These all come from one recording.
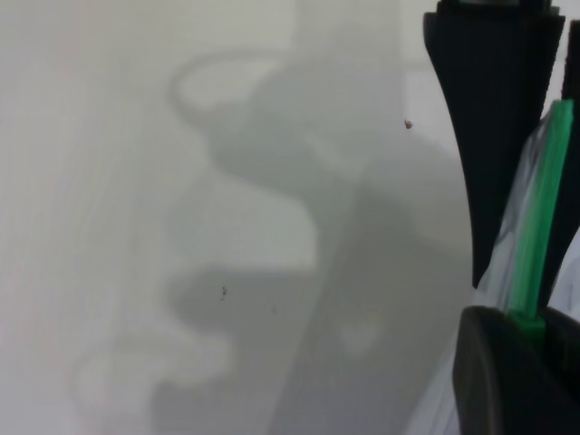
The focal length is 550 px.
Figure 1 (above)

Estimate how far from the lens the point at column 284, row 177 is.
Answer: Approximately 12.3 in.
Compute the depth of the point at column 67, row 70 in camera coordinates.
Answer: Approximately 12.3 in.
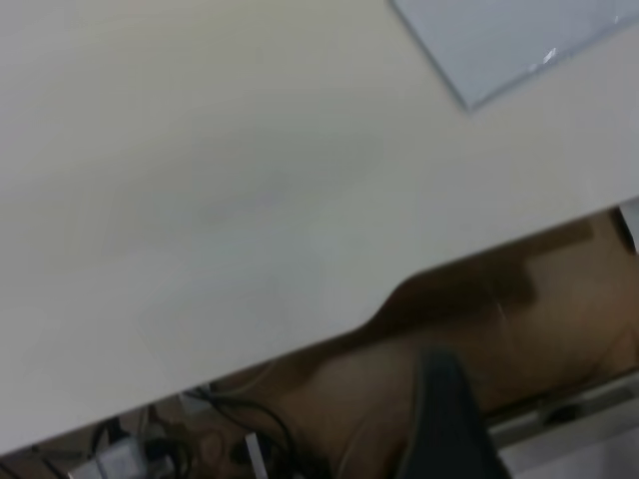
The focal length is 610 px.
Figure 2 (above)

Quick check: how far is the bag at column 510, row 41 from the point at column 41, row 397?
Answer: Approximately 17.8 in.
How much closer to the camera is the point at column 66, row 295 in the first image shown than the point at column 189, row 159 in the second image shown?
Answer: 7.0 in.
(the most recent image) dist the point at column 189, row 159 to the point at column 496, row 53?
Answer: Approximately 10.3 in.
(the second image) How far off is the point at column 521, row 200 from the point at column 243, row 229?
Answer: Approximately 8.5 in.
